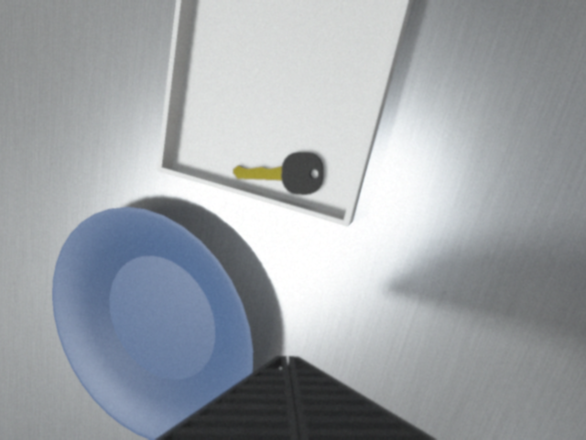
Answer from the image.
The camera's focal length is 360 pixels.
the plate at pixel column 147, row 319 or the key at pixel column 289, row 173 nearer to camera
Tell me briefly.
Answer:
Should be the key.
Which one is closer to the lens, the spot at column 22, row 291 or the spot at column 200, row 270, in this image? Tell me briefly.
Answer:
The spot at column 200, row 270, it seems.
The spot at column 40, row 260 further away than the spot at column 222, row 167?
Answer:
Yes
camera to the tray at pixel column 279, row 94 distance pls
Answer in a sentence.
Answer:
I'd say 6.7 in.
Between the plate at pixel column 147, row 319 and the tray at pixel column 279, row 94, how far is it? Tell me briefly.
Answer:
About 6.1 in, straight-line.
